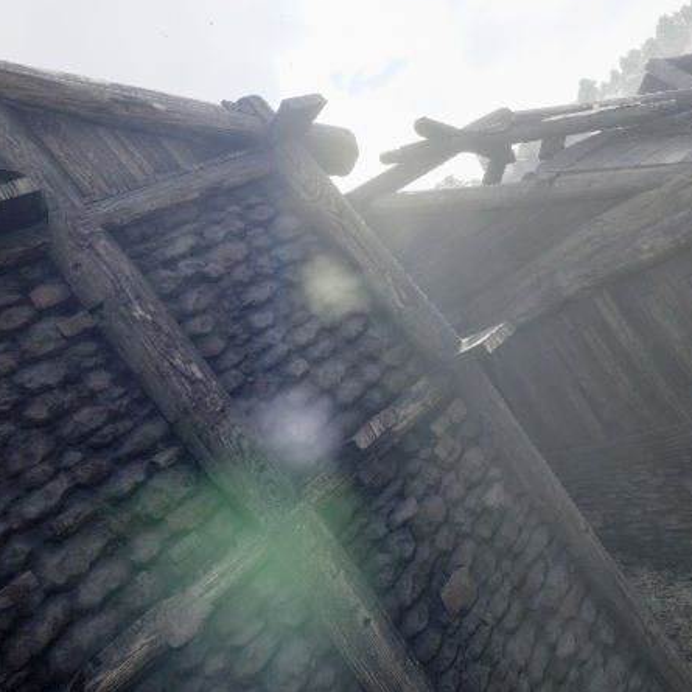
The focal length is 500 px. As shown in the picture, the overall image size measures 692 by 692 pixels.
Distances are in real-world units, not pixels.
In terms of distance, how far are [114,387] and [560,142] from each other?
828cm

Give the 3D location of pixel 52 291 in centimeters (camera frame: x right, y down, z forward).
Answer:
(-221, -41, 361)

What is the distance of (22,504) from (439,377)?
366 centimetres

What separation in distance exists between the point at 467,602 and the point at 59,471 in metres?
3.41

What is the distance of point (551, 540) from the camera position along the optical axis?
17.0 ft

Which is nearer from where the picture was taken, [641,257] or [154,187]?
[154,187]

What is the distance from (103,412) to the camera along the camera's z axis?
352cm

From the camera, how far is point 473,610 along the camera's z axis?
4343 millimetres

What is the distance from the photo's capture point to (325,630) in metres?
3.66

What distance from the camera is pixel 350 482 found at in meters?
4.17

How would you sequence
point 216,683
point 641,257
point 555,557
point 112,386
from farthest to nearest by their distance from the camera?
point 641,257, point 555,557, point 112,386, point 216,683

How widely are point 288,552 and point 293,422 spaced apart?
103cm

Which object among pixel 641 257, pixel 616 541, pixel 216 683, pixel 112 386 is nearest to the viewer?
pixel 216 683

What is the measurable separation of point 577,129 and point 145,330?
21.5 ft

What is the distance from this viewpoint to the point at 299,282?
4758 mm

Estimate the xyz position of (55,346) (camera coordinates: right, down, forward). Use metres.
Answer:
(-2.14, 0.00, 3.54)

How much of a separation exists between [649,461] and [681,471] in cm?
39

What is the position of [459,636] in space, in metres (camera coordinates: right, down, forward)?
(0.93, 2.42, 4.19)

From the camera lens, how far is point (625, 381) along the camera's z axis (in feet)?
23.6

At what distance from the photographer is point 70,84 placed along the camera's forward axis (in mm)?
4192

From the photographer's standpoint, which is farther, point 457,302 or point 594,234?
point 457,302

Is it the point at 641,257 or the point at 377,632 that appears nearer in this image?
the point at 377,632

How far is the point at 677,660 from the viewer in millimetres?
5265
